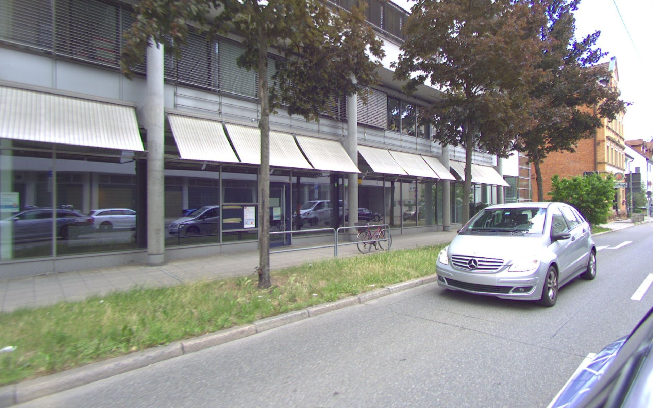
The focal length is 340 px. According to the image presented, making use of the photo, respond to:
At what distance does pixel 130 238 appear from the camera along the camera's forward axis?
13115mm

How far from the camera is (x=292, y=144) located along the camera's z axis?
1177 centimetres

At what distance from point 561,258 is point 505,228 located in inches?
37.4

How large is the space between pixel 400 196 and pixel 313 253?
7834mm

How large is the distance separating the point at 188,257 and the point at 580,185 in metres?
23.6

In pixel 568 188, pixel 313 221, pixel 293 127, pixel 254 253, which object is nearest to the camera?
pixel 254 253

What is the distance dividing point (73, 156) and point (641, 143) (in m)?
78.2

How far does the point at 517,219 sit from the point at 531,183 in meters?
25.3

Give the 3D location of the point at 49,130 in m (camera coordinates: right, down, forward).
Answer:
(-5.65, -1.39, 6.99)

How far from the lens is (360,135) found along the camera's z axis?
14797 millimetres

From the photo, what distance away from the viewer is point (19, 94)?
23.8ft

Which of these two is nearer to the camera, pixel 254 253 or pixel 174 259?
pixel 174 259

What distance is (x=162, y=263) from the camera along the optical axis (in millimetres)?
8777

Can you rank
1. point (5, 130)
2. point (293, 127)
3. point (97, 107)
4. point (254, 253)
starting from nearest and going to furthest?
point (5, 130) < point (97, 107) < point (254, 253) < point (293, 127)

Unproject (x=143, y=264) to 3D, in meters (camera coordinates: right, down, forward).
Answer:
(-4.66, 1.60, 8.79)

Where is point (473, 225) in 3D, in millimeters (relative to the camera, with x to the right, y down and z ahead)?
(3007, 493, 6704)

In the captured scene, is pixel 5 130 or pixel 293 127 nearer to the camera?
pixel 5 130

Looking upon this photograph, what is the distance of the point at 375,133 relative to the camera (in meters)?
15.6

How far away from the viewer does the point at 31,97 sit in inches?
289

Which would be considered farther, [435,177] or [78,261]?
[435,177]

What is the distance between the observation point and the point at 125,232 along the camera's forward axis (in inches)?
510

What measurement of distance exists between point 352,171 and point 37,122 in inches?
366

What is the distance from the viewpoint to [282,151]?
11.1 m
